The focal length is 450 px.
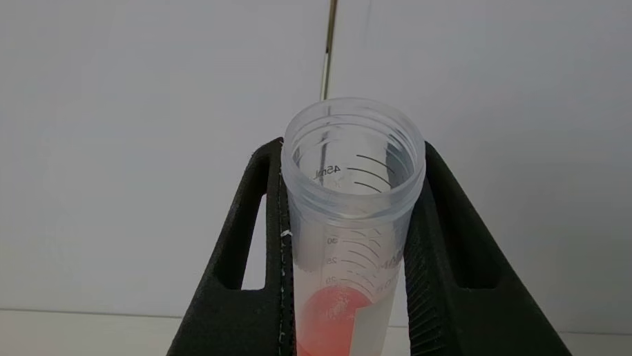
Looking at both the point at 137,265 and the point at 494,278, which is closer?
the point at 494,278

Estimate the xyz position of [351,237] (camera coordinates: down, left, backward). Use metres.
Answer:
(0.013, -0.008, -0.102)

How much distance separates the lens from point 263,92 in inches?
10.69

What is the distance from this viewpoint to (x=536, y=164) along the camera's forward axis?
0.309 m

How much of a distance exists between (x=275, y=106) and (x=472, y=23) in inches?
4.82

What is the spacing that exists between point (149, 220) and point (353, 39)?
20.2cm

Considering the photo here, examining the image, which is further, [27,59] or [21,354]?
[21,354]

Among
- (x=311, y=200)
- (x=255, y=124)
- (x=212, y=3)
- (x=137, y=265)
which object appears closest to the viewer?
(x=311, y=200)

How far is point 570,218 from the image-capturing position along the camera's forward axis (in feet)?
1.116

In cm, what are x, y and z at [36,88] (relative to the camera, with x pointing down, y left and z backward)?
(-5.5, 17.1, -26.9)

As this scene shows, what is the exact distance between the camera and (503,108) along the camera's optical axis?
28.1 cm

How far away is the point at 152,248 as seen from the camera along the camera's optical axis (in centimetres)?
35.5

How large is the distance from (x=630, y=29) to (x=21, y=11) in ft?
1.112

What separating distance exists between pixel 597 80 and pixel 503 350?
258 mm

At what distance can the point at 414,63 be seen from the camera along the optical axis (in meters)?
0.262

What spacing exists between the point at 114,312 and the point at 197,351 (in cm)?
38.4

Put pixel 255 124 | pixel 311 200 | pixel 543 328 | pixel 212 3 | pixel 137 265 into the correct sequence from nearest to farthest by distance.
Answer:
pixel 543 328
pixel 311 200
pixel 212 3
pixel 255 124
pixel 137 265

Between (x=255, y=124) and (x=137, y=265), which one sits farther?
(x=137, y=265)

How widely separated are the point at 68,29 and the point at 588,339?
49.6 cm

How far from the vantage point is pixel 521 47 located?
25.7 centimetres

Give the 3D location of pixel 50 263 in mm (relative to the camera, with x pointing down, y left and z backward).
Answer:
(70, 219, -364)

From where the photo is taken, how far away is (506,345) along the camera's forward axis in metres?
0.072

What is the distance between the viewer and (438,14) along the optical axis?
24.5cm
